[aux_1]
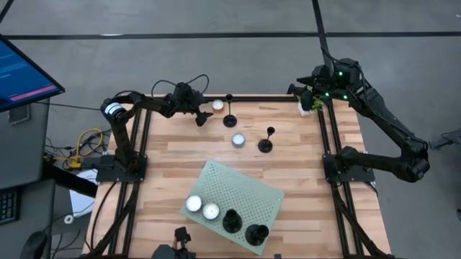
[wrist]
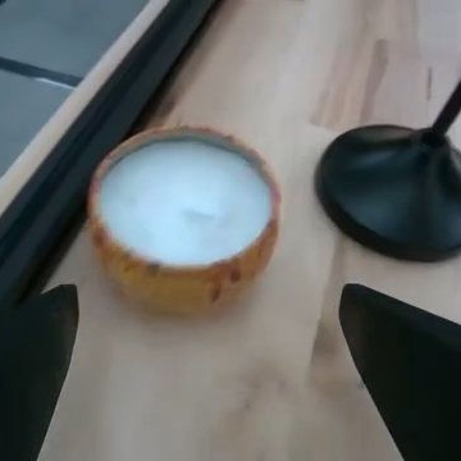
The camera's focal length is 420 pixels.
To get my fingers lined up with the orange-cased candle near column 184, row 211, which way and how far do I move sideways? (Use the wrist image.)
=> Left 0.7 centimeters
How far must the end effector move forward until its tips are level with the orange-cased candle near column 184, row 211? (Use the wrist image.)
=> 3.6 centimeters
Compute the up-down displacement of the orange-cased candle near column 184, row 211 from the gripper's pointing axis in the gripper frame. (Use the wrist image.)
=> Up 1.6 centimeters
